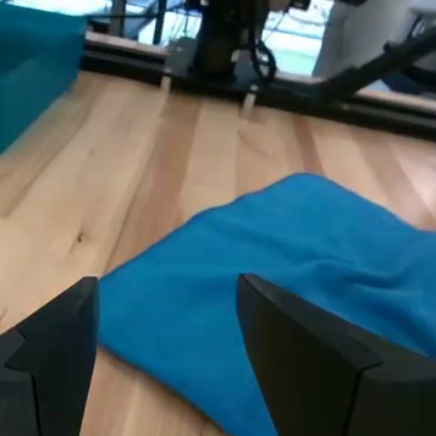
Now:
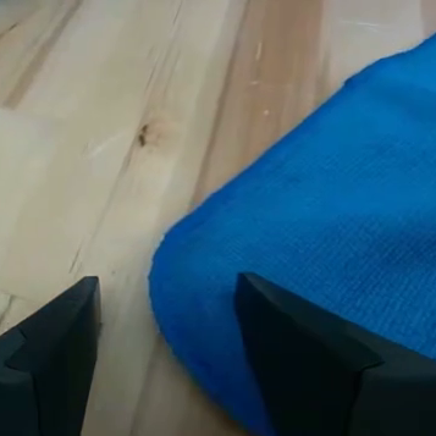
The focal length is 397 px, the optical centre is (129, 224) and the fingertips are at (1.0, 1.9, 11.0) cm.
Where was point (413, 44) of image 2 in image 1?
[228, 201]
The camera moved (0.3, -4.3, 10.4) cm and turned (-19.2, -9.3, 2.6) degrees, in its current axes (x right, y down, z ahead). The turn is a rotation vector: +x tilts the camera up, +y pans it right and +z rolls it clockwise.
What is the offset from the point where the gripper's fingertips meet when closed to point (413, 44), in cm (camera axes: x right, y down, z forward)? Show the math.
Same point in image 1: (228, 201)
Lens distortion: small
Corrected for the turn = (228, 201) rotated by (19.2, 9.3, -2.6) degrees = (308, 46)
Parallax in x = 308 - 413 = -105 px
Pixels from centre = 308 - 129 = 179 px
Depth = (focal length * move right - pixels from centre * move ahead) / parallax = (397 * 0.3 - 179 * 10.4) / (-105) = (119.1 - 1861.6) / (-105) = -1742.5 / (-105) = 16.6 cm
Right of the camera: about 12.1 cm
Down from the camera: about -7.6 cm
Offset = (right, down, depth) - fingertips = (12.1, -7.6, 16.6) - (1.0, 1.9, 11.0) = (11.1, -9.5, 5.6) cm
Is that point where the fingertips would close? no
